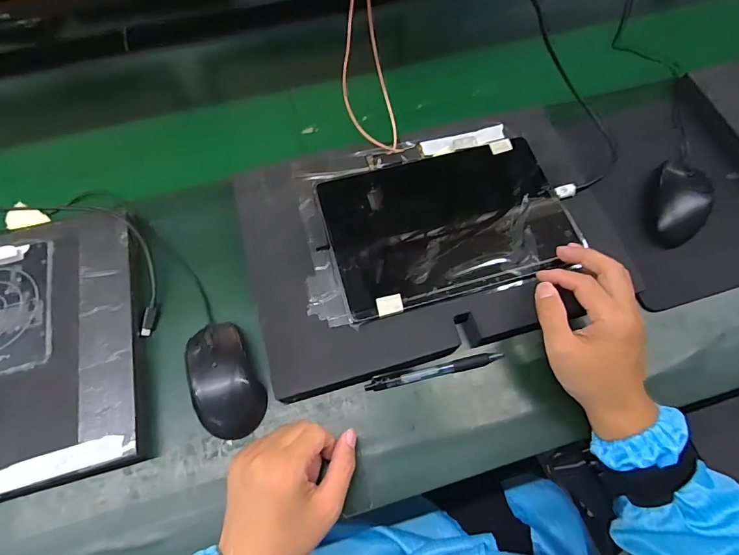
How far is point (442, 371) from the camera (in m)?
0.41
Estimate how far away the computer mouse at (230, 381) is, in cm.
41.0
